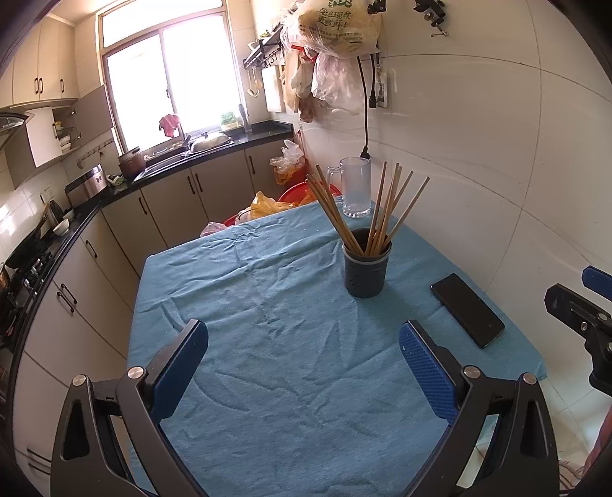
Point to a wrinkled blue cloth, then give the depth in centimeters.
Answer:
(268,306), 42.3 centimeters

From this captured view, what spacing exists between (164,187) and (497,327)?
5.522ft

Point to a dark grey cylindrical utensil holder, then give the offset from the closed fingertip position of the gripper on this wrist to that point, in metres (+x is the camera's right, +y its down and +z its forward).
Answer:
(366, 273), offset (0.102, -0.003, 0.243)

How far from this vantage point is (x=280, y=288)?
1.492ft

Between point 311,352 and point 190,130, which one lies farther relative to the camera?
point 190,130

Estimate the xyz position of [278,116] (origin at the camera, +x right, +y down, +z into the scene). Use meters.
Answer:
(-0.196, -1.052, 1.556)

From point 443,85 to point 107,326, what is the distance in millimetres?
1721

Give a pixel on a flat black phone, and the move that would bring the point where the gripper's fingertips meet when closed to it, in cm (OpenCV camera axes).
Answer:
(467,310), offset (29.3, 6.5, 21.0)

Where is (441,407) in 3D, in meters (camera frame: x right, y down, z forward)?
(0.053, 0.058, 0.064)

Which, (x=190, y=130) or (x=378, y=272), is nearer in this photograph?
(x=378, y=272)

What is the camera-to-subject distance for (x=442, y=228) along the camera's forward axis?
584 mm

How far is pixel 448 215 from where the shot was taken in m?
0.543

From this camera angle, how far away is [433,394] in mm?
73

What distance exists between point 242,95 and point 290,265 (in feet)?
5.836

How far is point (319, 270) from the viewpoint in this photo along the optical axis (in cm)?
48.3

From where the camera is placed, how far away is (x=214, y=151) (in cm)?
131.8

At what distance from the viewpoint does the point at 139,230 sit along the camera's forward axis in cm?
135.2

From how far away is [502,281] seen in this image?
16.48 inches

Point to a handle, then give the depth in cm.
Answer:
(331, 174), 58.5 cm

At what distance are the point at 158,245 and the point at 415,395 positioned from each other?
174.1cm

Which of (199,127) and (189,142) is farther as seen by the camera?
(199,127)
